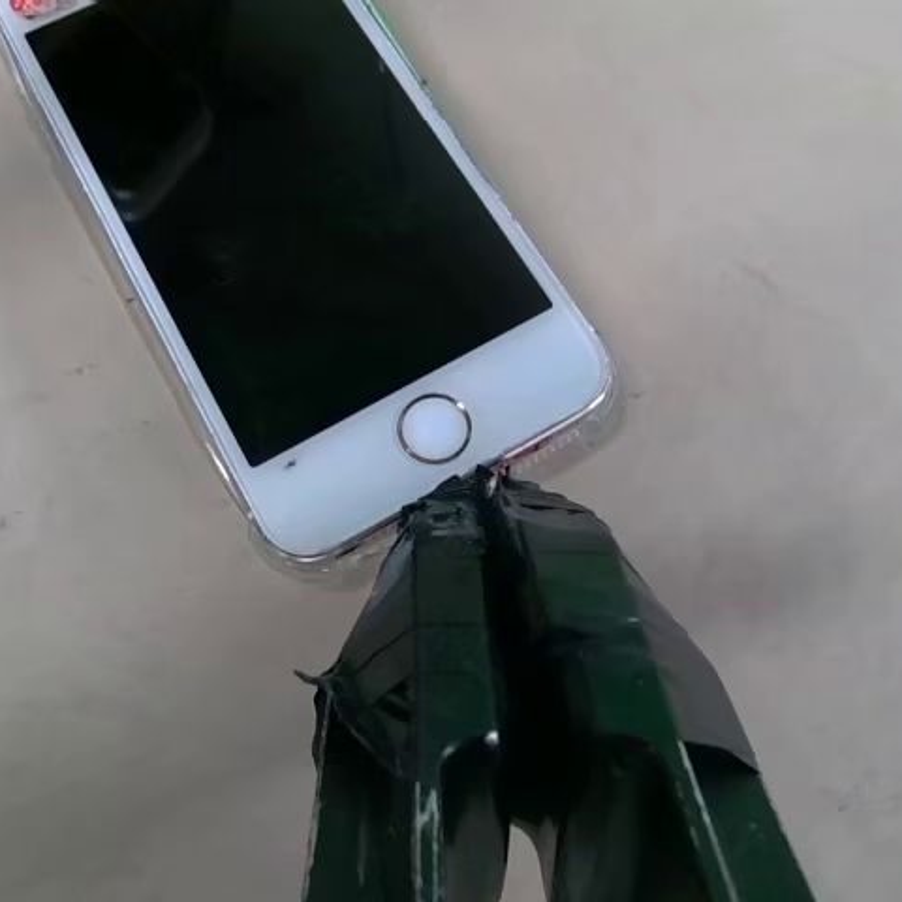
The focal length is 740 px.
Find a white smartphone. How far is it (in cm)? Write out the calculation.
Pixel: (365, 337)
Opposite edges: (126, 297), (444, 122)
Apparent size = √((444 - 126)² + (297 - 122)²) = 363 px
Real size ≈ 6.0 cm
Depth = focal length · real size / apparent size = 740 · 6.0 / 363 = 12.2 cm
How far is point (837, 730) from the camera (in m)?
0.103
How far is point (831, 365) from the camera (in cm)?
11.6
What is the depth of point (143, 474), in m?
0.113
